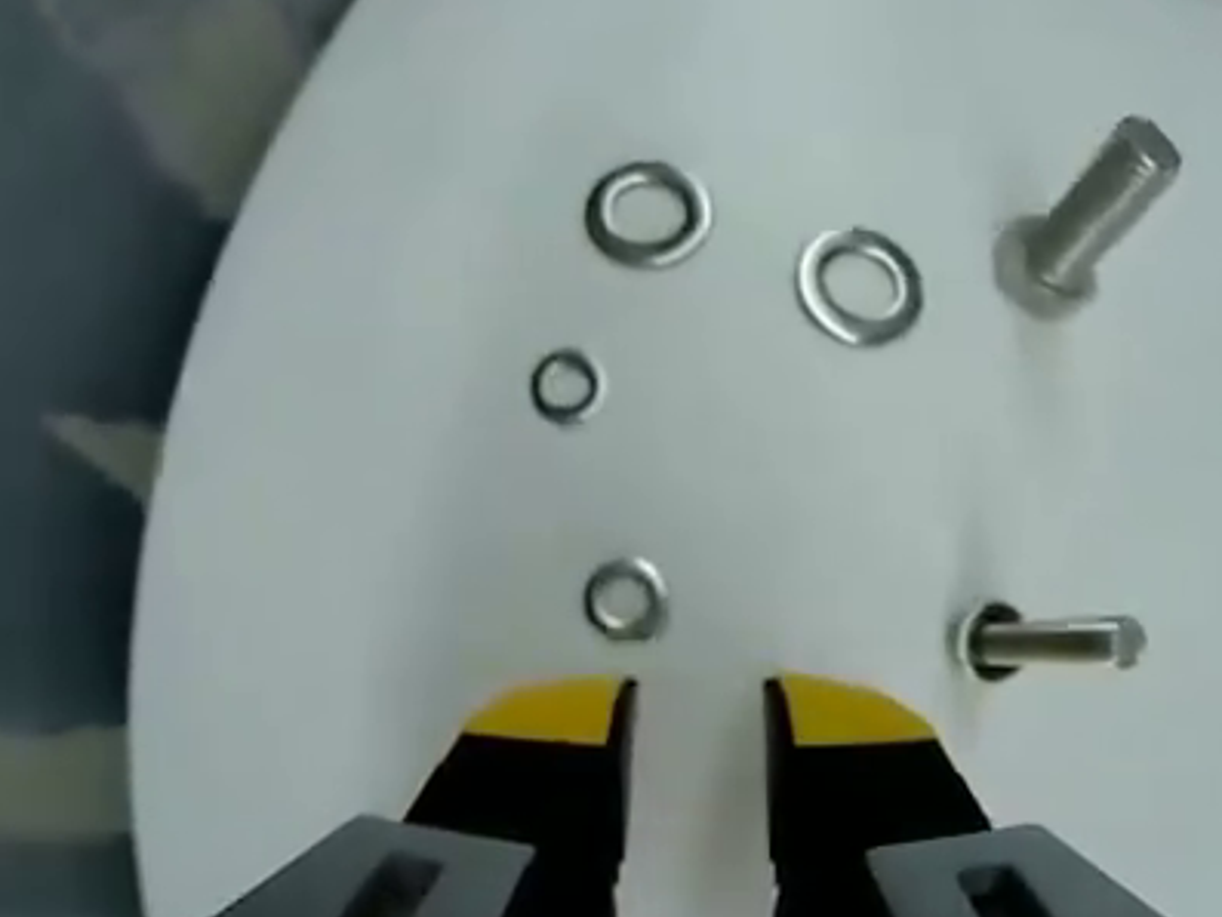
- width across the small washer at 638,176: 3.5 cm
